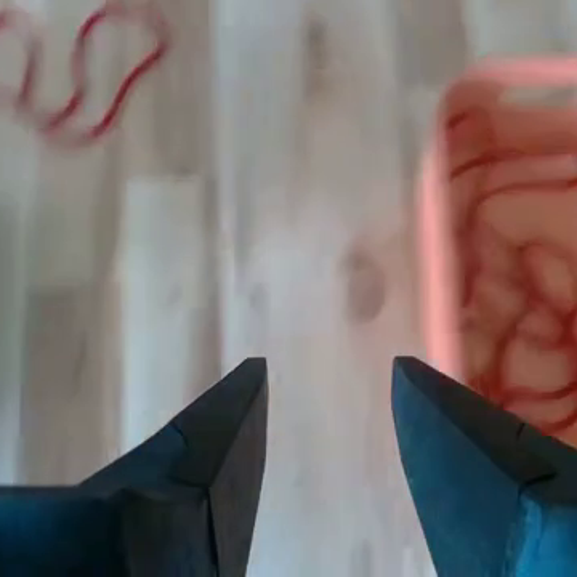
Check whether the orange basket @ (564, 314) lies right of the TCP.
yes

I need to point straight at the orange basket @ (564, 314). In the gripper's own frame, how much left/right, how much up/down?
11.2 cm to the right, then 3.2 cm down

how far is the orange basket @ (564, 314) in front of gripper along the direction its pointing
11.6 cm

